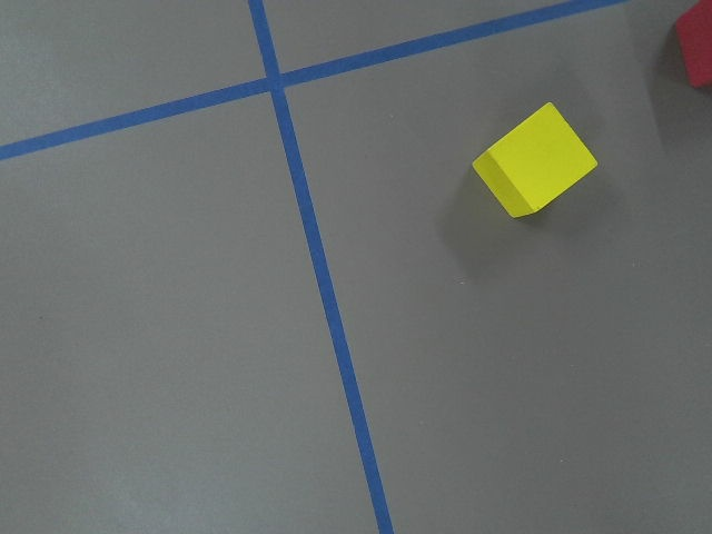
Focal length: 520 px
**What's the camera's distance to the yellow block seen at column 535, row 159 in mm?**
approx. 319 mm

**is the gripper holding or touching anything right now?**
No gripper is visible in the photo, and nothing in view is being held.

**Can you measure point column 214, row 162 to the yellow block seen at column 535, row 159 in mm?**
approx. 220 mm

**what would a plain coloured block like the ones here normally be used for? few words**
stacking or sorting

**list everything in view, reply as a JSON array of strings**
["yellow block", "red block", "blue lines", "grey surface"]

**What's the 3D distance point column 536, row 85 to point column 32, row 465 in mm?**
approx. 460 mm

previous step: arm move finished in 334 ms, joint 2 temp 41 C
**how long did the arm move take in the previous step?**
The arm move took 334 ms.

